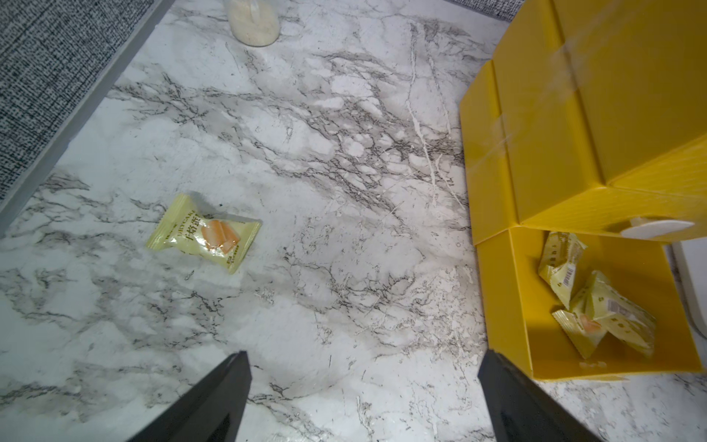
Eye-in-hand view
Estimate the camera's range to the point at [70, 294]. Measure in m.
That's 0.219 m.

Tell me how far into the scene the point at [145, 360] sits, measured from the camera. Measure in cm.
It's roughly 21.4 cm from the lens.

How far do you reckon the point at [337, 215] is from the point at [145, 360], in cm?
That's roughly 21.2 cm.

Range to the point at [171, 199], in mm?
The depth is 258 mm.

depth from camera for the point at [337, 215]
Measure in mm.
It's 282 mm away.

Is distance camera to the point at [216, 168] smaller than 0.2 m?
No.

